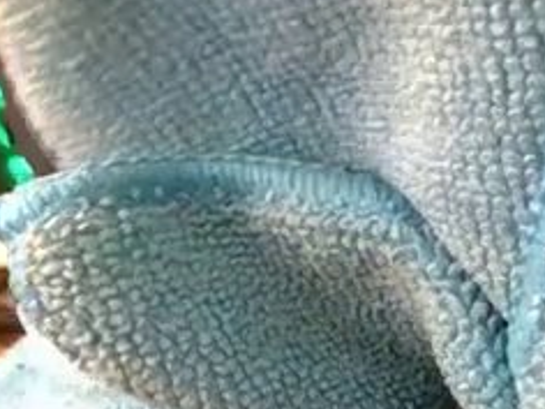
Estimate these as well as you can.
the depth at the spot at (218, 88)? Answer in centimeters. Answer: 10 centimeters
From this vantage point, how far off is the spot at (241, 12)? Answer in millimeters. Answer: 99 millimeters
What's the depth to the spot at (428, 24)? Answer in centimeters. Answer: 9 centimeters
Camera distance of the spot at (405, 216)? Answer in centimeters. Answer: 9 centimeters
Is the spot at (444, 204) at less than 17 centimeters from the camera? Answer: yes
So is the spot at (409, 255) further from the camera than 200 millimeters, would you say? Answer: no
